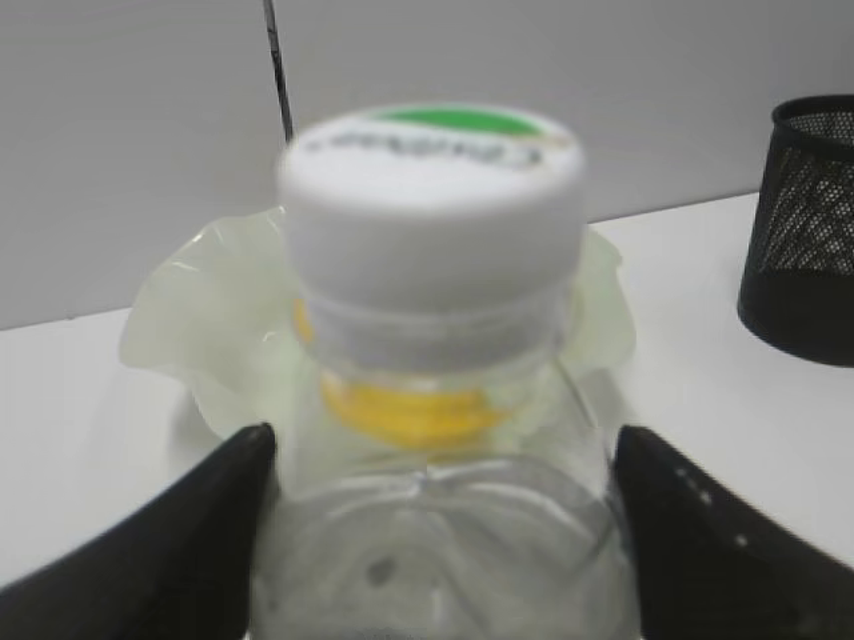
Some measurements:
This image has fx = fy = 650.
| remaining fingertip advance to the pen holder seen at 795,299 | 7.3 in. |
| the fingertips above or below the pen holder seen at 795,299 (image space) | Below. |
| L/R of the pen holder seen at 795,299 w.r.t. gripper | Right. |
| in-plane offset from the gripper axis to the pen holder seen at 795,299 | 6.5 in to the right; 1.3 in down. |
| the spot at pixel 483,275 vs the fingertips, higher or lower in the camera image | Higher. |
